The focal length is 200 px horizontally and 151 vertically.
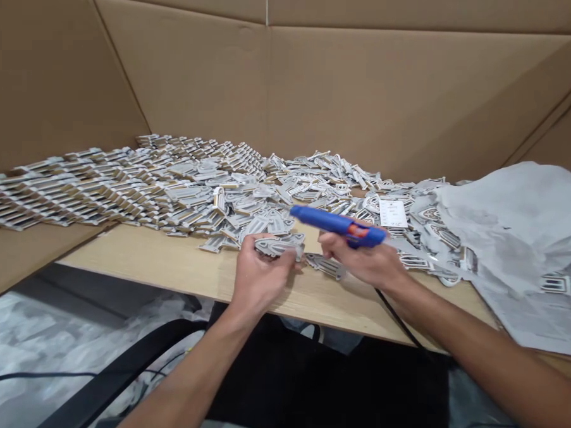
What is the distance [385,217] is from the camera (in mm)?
401

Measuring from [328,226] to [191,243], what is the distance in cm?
26.2

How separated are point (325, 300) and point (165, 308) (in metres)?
0.837

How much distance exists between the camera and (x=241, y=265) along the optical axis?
26.0 cm

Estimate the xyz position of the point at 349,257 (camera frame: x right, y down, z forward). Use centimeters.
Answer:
(7.0, 6.2, 21.1)

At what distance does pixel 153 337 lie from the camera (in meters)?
0.320

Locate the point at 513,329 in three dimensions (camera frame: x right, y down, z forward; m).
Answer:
(0.295, 0.198, 0.244)

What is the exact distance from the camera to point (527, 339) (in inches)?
9.23

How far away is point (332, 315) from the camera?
0.257m

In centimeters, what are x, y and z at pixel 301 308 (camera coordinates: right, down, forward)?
(2.3, 17.0, 26.4)

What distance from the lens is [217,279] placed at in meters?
0.299

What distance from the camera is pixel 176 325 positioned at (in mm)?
359

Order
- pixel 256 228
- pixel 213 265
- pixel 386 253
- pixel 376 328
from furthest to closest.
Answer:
pixel 256 228, pixel 213 265, pixel 376 328, pixel 386 253

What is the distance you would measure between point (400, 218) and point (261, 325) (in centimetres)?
42.2

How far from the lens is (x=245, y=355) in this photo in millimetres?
402

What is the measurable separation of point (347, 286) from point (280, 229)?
162mm

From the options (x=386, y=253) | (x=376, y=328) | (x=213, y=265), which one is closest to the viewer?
(x=386, y=253)

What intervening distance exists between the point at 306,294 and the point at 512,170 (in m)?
0.530

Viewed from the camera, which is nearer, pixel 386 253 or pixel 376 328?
pixel 386 253

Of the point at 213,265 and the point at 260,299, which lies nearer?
the point at 260,299

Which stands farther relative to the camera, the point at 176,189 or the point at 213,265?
the point at 176,189

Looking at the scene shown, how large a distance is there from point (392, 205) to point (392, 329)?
0.978 ft

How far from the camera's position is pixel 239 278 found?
0.249 meters
